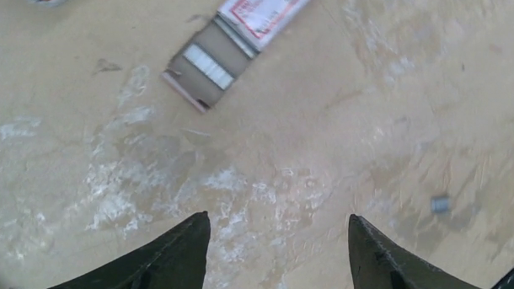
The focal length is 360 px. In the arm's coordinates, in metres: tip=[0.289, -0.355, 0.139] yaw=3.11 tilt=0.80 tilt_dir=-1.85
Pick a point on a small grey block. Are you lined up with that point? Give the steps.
Small grey block: at (440, 201)
Going straight down, the gripper lands at: (245, 183)
Gap right in the picture ≈ 0.170 m
Gap up in the picture ≈ -0.022 m
Picture right, in the arm's axes = (cos(yaw), sin(yaw)) = (cos(3.11), sin(3.11)) = (-1.000, 0.032)
Picture up, in the arm's axes = (-sin(yaw), cos(yaw)) = (-0.032, -1.000)
Move = gap right × picture right + gap up × picture up = 0.170 × (-1.000, 0.032) + (-0.022) × (-0.032, -1.000) = (-0.169, 0.027) m
New position = tip + move = (0.289, -0.355) + (-0.169, 0.027) = (0.120, -0.328) m
Distance to move = √((-0.169)² + 0.027²) = 0.171 m
Lined up (within 0.02 m)? 0.171 ≥ 0.02, so no
